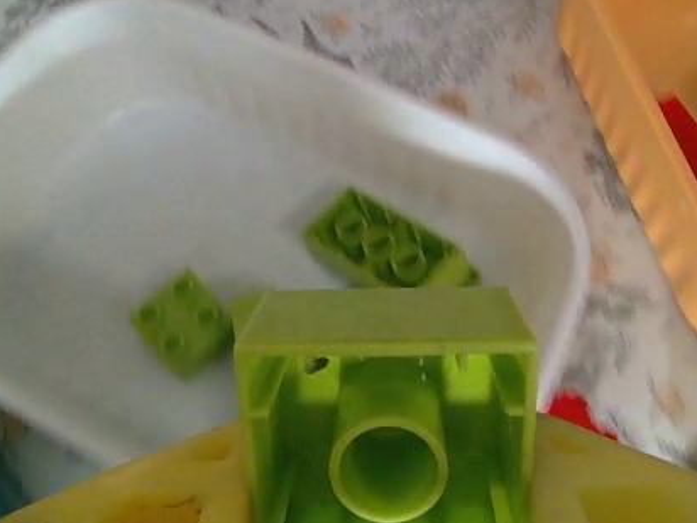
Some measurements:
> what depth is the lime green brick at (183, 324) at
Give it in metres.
Around 0.259 metres.
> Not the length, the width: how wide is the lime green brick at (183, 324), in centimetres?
roughly 3.0 centimetres
